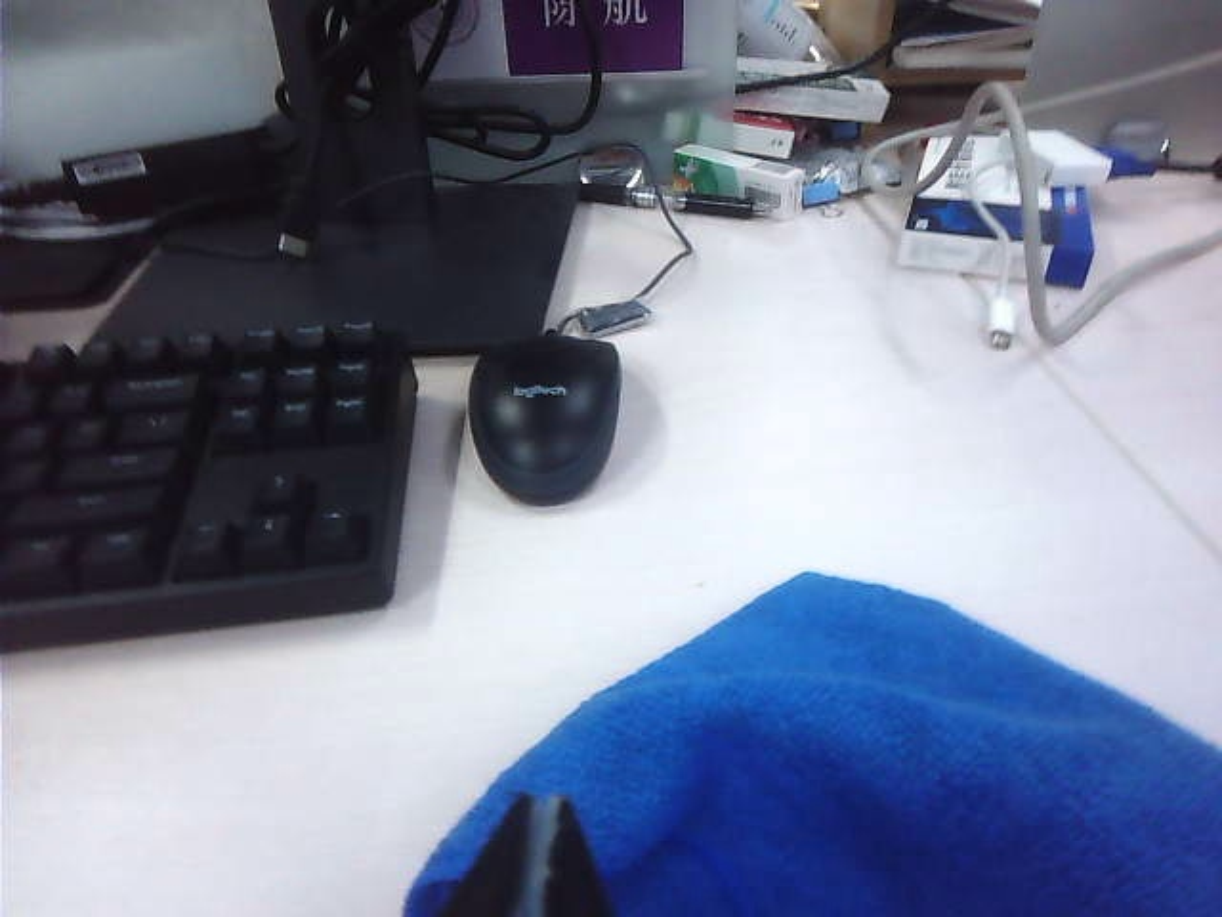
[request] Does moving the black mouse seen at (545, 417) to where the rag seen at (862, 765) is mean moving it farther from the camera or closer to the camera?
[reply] Closer.
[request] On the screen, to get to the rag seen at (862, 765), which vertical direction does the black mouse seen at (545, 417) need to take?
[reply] Down.
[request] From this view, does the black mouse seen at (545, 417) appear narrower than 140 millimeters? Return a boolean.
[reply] True
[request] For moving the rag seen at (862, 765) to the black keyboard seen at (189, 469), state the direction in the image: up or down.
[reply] Up.
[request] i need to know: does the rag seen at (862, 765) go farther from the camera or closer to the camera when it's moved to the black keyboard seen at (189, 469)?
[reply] Farther.
